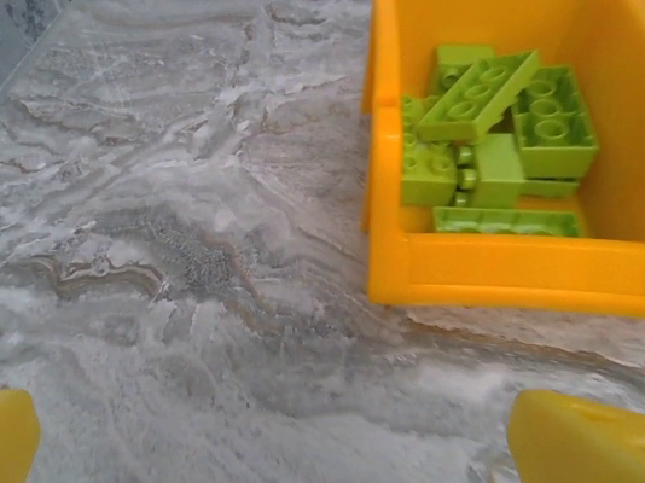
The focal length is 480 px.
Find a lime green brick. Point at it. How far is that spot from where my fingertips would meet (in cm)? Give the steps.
Where the fingertips would meet: pixel (271, 418), depth: about 9.3 cm
Lime green brick: pixel (449, 220), depth: about 22.4 cm
Ahead = object depth - fingertip depth = 22.4 - 9.3 = 13.1 cm
Right of the fingertips: about 8.7 cm
Down from the fingertips: about -4.4 cm
Distance = sqrt(ahead^2 + right^2 + down^2) = sqrt(13.1^2 + 8.7^2 + (-4.4)^2) = 16.3 cm
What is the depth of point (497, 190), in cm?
21.4
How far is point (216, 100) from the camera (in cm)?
31.3
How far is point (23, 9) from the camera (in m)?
0.448
